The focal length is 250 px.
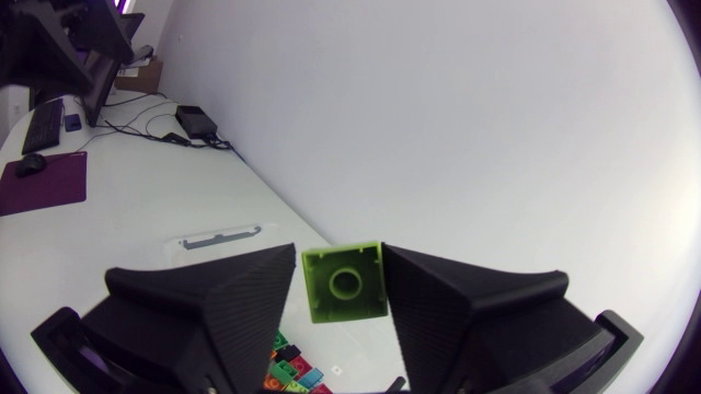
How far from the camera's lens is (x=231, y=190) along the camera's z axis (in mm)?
677

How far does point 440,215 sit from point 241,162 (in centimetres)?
67.9

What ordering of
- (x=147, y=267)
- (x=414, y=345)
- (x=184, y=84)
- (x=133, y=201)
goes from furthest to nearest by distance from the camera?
(x=184, y=84) → (x=133, y=201) → (x=147, y=267) → (x=414, y=345)

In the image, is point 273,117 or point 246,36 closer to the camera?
point 273,117

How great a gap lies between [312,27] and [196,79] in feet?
2.705

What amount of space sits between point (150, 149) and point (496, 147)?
37.77 inches

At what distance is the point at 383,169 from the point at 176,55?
1.674 meters

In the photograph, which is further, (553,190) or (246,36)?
(246,36)

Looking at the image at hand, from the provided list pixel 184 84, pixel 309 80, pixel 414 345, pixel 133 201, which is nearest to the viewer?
pixel 414 345

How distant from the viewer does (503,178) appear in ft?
1.381

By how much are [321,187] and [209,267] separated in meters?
0.617

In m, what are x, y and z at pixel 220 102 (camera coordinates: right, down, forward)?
(-0.512, -0.351, 0.938)

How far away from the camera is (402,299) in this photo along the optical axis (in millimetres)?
79

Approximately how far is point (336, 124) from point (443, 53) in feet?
1.037

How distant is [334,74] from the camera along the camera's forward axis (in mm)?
610

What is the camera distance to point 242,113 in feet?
2.786

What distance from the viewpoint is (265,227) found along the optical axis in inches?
13.56

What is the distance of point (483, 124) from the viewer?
1.410 ft

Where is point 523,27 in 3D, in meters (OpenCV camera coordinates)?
(0.380, -0.326, 0.335)

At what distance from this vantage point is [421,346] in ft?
0.203

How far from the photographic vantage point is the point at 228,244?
0.309 metres

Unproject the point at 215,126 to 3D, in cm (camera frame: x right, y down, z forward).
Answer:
(-49.5, -23.0, 87.9)

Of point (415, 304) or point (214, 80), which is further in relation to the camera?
point (214, 80)
